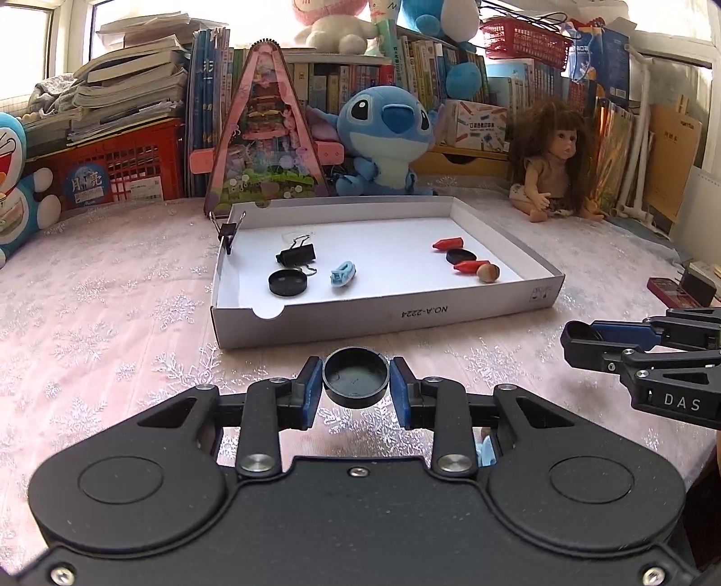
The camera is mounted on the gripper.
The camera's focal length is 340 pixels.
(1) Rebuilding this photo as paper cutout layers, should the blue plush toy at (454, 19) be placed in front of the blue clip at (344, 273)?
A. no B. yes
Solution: A
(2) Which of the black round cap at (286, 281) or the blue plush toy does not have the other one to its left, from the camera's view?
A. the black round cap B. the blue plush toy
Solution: A
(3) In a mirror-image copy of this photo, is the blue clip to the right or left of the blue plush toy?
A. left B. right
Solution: B
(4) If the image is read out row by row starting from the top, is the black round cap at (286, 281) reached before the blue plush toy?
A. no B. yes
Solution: A
